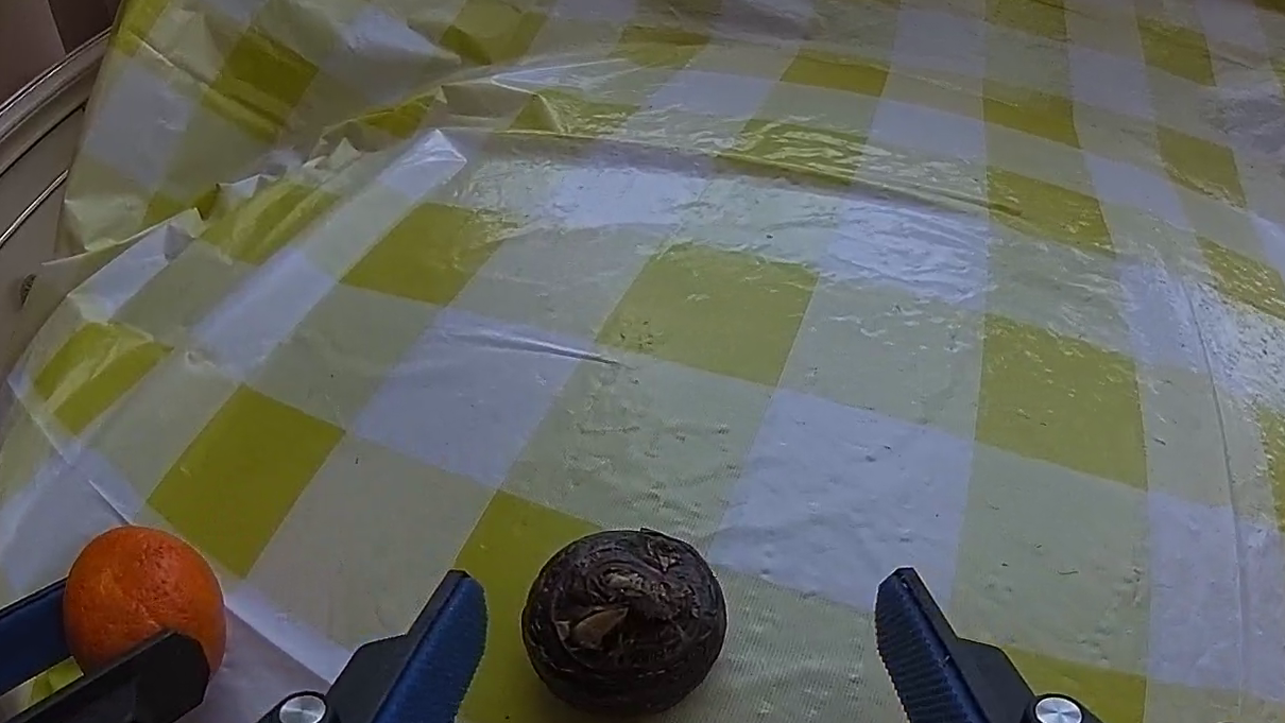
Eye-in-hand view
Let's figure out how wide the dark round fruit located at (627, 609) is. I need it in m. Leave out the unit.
0.040
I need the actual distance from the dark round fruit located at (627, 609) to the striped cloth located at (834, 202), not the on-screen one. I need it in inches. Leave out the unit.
7.2
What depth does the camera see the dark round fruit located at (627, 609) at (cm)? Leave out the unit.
11.6
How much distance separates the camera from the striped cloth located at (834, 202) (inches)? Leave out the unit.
9.4
